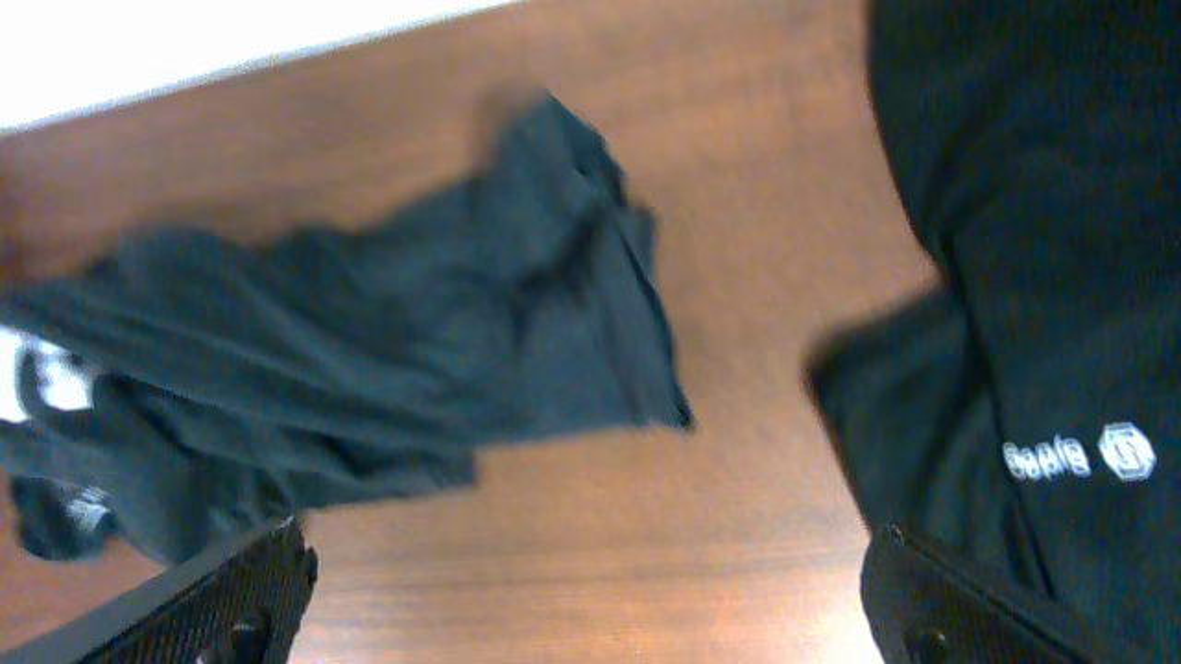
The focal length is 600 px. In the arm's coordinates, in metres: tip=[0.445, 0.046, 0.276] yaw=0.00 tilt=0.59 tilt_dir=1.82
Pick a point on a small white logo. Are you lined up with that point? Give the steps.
Small white logo: at (1126, 449)
Spot straight below the gripper: (661, 449)
Error right in the picture ≈ 0.250 m
Error up in the picture ≈ 0.005 m
Picture right, in the arm's axes = (cos(yaw), sin(yaw)) = (cos(0.00), sin(0.00)) = (1.000, 0.000)
Picture up, in the arm's axes = (-sin(yaw), cos(yaw)) = (0.000, 1.000)
Move = error right × picture right + error up × picture up = 0.250 × (1.000, 0.000) + 0.005 × (0.000, 1.000) = (0.250, 0.005) m
Target = tip + move = (0.445, 0.046) + (0.250, 0.005) = (0.695, 0.051) m
Distance to move = √(0.250² + 0.005²) = 0.250 m
Lined up (within 0.02 m)? 0.250 ≥ 0.02, so no
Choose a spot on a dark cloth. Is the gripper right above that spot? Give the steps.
Dark cloth: at (322, 360)
Spot straight below the gripper: (661, 449)
Error right in the picture ≈ -0.216 m
Error up in the picture ≈ 0.054 m
Picture right, in the arm's axes = (cos(yaw), sin(yaw)) = (cos(0.00), sin(0.00)) = (1.000, 0.000)
Picture up, in the arm's axes = (-sin(yaw), cos(yaw)) = (0.000, 1.000)
Move = error right × picture right + error up × picture up = -0.216 × (1.000, 0.000) + 0.054 × (0.000, 1.000) = (-0.216, 0.054) m
Target = tip + move = (0.445, 0.046) + (-0.216, 0.054) = (0.229, 0.100) m
Distance to move = √((-0.216)² + 0.054²) = 0.223 m
Lined up (within 0.02 m)? 0.223 ≥ 0.02, so no
